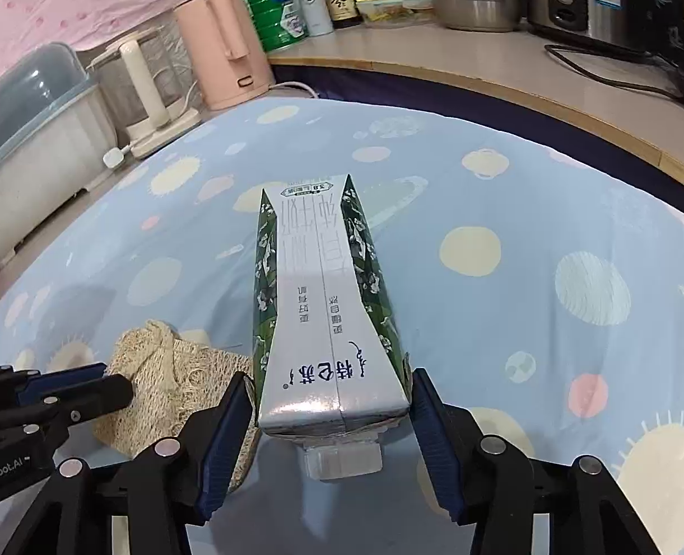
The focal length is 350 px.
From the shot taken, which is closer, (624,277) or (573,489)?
(573,489)

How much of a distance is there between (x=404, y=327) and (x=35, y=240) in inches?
25.50

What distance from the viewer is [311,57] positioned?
0.500m

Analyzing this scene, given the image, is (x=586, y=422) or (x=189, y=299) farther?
(x=189, y=299)

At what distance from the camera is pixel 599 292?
14.0cm

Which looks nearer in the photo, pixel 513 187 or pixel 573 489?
pixel 573 489

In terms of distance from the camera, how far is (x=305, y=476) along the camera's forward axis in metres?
0.121

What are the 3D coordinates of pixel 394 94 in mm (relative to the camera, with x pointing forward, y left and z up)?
(398, -68, 235)

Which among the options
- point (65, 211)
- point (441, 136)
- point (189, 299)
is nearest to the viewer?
point (189, 299)

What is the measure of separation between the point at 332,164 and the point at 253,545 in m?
0.254

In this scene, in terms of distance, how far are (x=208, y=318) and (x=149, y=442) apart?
7.8cm

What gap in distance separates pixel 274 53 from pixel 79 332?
2.134 ft

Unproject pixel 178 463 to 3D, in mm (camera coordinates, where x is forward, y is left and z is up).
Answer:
(68, 39, -44)

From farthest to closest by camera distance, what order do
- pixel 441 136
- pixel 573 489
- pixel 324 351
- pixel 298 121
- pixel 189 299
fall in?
pixel 298 121 > pixel 441 136 > pixel 189 299 > pixel 324 351 > pixel 573 489

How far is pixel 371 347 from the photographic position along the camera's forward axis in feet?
0.344

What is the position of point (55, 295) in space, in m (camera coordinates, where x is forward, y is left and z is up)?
(0.245, 0.269, -0.013)

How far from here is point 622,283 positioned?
0.139 meters

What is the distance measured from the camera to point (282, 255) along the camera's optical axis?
132 millimetres

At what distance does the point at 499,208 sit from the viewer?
0.192 m

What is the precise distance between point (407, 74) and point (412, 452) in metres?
0.402

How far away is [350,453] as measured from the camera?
0.326ft

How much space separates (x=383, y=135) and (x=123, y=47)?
0.464m

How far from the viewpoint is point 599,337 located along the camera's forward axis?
4.97 inches
